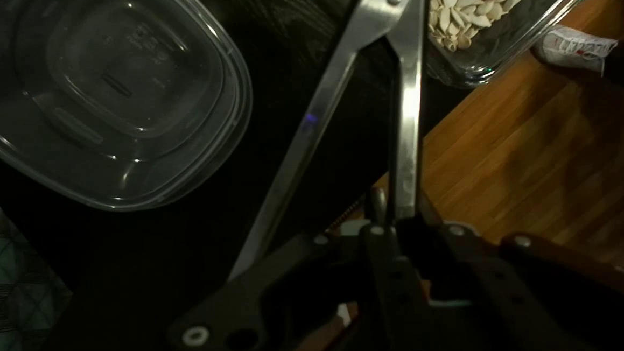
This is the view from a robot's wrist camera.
Along the viewing direction, how far away is the spot at pixel column 450, row 118? 125.7 cm
ok so the spot at pixel column 78, row 198 and the spot at pixel column 580, row 14, which one is further away from the camera in this shot The spot at pixel column 580, row 14
Is the spot at pixel column 209, row 29 nearer to the camera than the spot at pixel column 215, row 6, or the other way round? The spot at pixel column 209, row 29
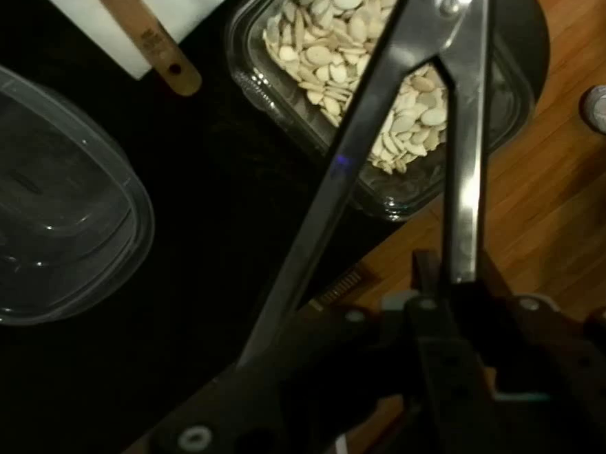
Along the viewing direction, how far away is the seed container @ column 297, row 129? 34.3 cm
ok so the spot at pixel column 458, row 362 and the spot at pixel column 428, row 291, which one is further away from the camera in this shot The spot at pixel column 428, row 291
Is the spot at pixel column 312, row 435 nearer to the camera than the spot at pixel column 548, row 113, or the other way round? The spot at pixel column 312, row 435
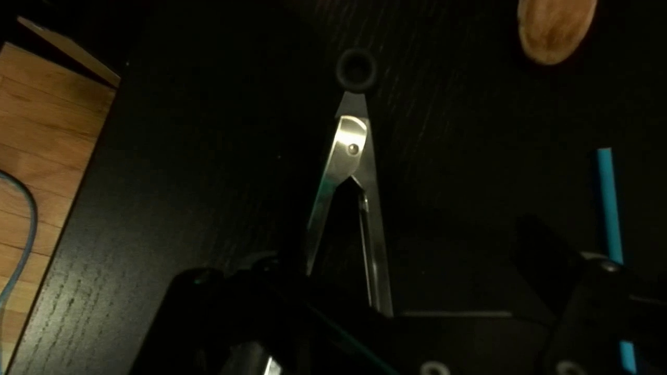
Along the viewing direction, how far away is the spot at pixel column 652, row 225? 24.7 cm
Is the counter @ column 197, row 197 nearer to the camera than the spot at pixel column 551, row 355, or the other way round? The spot at pixel column 551, row 355
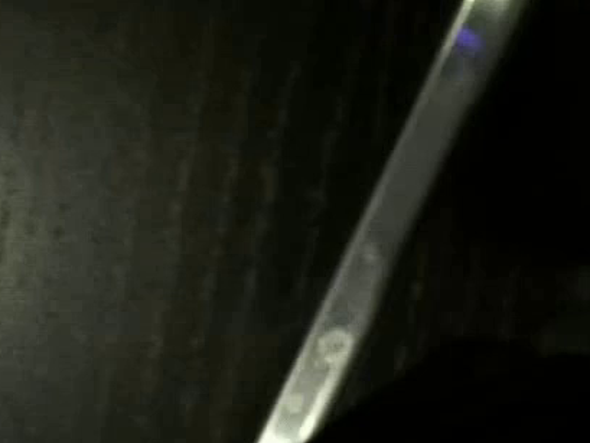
Along the viewing direction, how far away is the spot at pixel column 211, row 339? 17.0 cm
